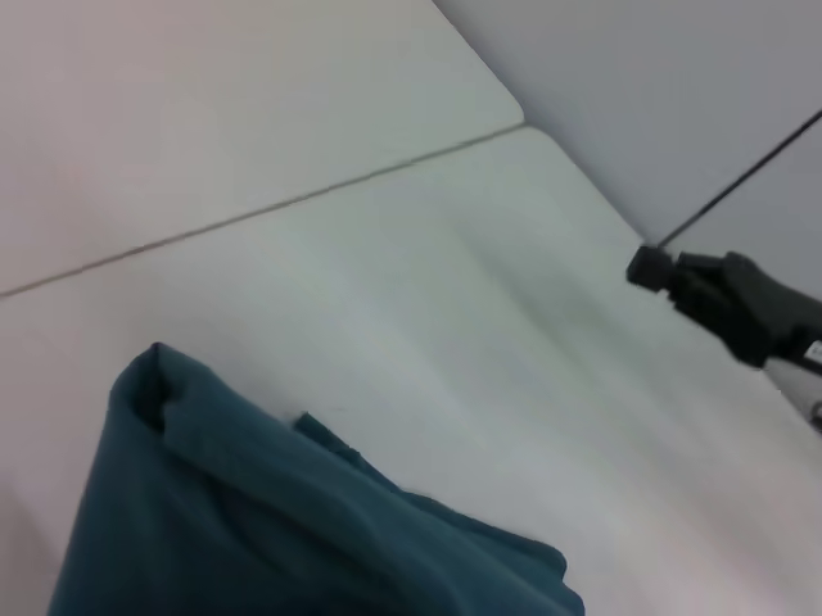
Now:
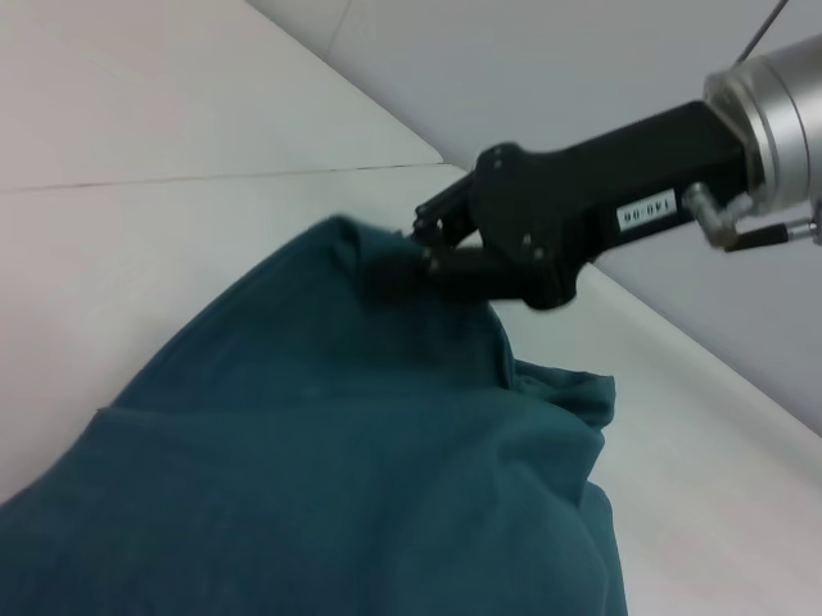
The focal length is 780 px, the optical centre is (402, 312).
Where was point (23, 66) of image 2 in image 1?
[93, 79]
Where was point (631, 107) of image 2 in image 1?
[720, 107]
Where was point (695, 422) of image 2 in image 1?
[702, 462]
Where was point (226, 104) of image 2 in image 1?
[294, 86]
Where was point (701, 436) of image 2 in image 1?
[703, 480]
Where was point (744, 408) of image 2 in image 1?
[761, 434]
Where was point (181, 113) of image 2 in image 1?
[246, 114]
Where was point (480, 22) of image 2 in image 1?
out of view
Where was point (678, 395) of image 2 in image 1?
[694, 429]
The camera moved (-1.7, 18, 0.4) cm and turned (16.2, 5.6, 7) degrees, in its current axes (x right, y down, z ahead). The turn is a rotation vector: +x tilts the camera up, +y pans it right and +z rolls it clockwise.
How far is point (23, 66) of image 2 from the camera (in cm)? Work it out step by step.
Match in image 1: (93, 79)
Lens distortion: small
Corrected for the turn = (93, 79) rotated by (-16.2, -5.6, -7) degrees = (1, 344)
Parallax in y = 344 − 66 = 278 px
Pixels from centre = 344 − 312 = 32 px
Depth = (focal length × move down − pixels from centre × move ahead) ÷ parallax = (780 × 18 − 32 × 0.4) ÷ 278 = (14040 − 12.8) ÷ 278 = 14027.2 ÷ 278 = 50.5 cm
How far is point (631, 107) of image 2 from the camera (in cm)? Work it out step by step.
Match in image 1: (720, 107)
Lens distortion: small
Corrected for the turn = (720, 107) rotated by (-16.2, -5.6, -7) degrees = (612, 305)
Parallax in y = 305 − 107 = 198 px
Pixels from centre = 305 − 312 = -7 px
Depth = (focal length × move down − pixels from centre × move ahead) ÷ parallax = (780 × 18 − (-7) × 0.4) ÷ 198 = (14040 − (-2.8)) ÷ 198 = 14042.8 ÷ 198 = 70.9 cm
